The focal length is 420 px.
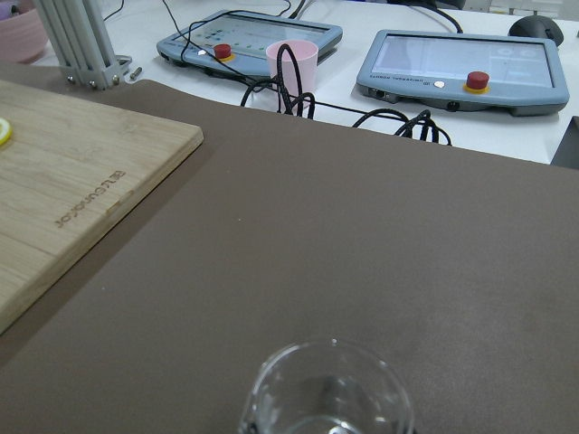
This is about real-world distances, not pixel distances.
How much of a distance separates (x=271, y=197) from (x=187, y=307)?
115 mm

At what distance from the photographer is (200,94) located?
0.690 m

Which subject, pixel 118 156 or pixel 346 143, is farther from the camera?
pixel 346 143

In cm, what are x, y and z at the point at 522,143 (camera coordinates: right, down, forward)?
(30.3, -9.5, 54.6)

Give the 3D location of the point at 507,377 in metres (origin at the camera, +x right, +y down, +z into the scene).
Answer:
(0.118, 0.088, 0.227)

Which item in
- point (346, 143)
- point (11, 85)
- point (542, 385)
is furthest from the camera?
point (11, 85)

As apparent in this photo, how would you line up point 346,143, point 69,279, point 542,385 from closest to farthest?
point 542,385
point 69,279
point 346,143

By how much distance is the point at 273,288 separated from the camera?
276 mm

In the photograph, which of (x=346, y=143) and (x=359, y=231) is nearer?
(x=359, y=231)

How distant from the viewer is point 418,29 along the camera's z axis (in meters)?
0.838

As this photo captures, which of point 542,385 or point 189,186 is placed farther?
point 189,186

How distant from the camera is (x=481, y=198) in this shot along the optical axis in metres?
0.329

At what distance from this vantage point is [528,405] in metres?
0.216

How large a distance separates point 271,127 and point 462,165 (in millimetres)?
181

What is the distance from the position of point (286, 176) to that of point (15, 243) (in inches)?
8.16

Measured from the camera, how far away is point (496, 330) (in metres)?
0.247

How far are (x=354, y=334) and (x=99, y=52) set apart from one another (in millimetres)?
406

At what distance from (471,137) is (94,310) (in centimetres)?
49.8

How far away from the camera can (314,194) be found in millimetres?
341

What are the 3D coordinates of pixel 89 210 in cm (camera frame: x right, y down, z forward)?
(-15.1, -0.4, 31.4)

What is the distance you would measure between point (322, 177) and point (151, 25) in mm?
776

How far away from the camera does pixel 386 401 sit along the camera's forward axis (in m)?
0.151

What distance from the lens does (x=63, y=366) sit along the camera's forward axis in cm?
24.3
